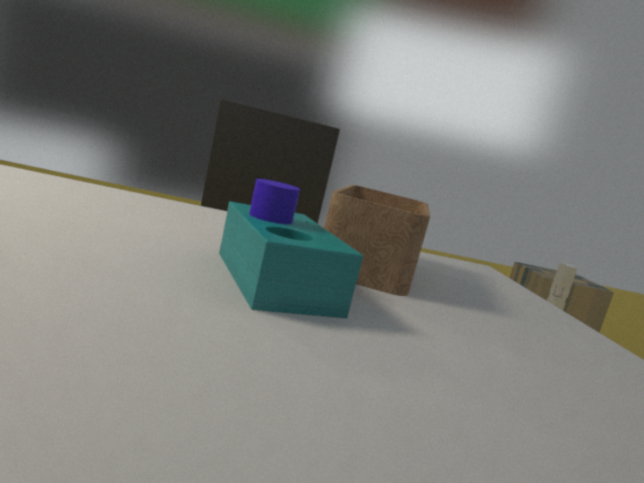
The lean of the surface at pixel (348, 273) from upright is 0°.
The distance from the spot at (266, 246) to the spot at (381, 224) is 0.142 metres.
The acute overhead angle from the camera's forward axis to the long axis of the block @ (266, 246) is 24°.
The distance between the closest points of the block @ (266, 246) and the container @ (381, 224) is 0.016 metres.
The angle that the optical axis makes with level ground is 11°.
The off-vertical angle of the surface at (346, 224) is 0°.
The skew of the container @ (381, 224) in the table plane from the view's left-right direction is 79°.
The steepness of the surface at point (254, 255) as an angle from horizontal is 90°.
